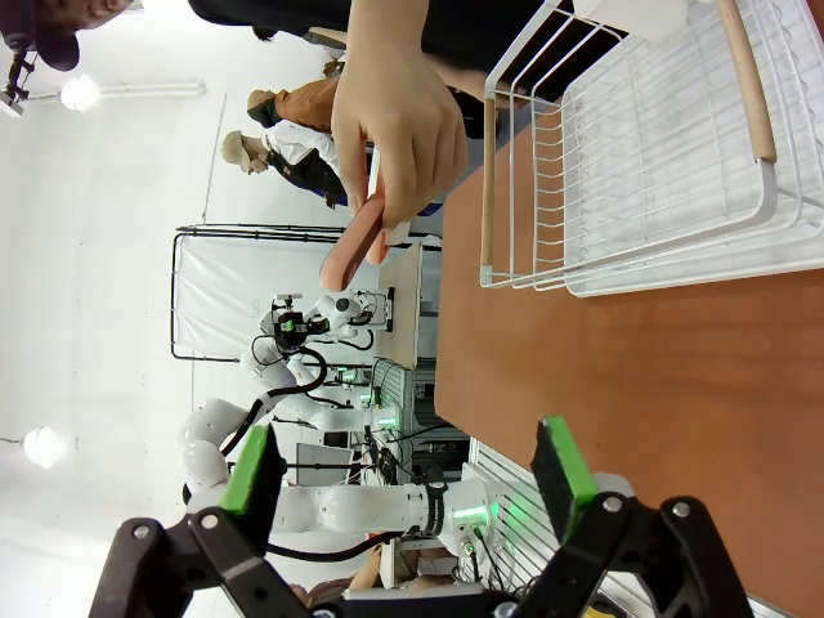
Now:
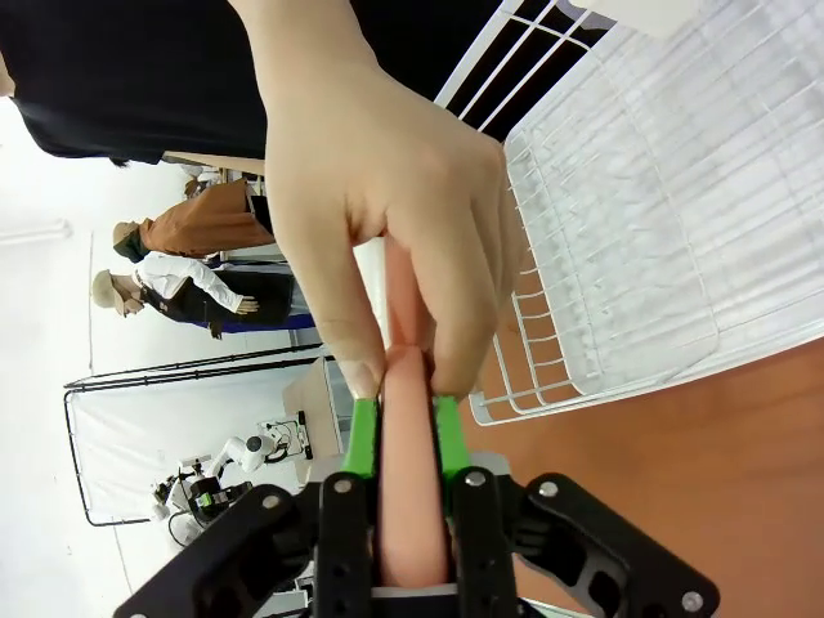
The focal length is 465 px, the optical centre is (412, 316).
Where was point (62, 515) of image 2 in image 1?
[147, 347]
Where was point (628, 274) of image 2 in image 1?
[617, 210]
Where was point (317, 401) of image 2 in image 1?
[408, 281]
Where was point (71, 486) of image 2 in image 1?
[162, 320]
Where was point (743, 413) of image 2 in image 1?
[664, 331]
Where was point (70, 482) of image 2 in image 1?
[162, 317]
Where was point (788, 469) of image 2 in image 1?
[684, 384]
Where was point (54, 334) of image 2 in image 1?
[175, 181]
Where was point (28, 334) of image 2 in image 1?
[149, 178]
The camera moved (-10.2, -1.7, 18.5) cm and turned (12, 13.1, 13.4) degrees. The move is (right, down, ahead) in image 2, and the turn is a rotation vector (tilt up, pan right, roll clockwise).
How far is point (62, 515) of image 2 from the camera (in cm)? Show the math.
In image 1: (147, 347)
Lens distortion: too large to triangulate
Depth by eye ≈ 341.1 cm
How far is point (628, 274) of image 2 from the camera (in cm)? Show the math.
In image 1: (617, 210)
Lens distortion: too large to triangulate
Depth by eye ≈ 40.9 cm
